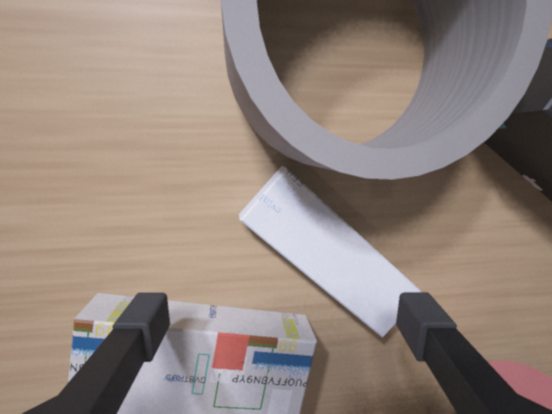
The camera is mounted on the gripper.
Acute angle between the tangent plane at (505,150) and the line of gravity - 0°
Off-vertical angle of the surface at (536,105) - 0°
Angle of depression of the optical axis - 76°
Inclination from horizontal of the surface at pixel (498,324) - 0°
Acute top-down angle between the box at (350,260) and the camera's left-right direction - 42°
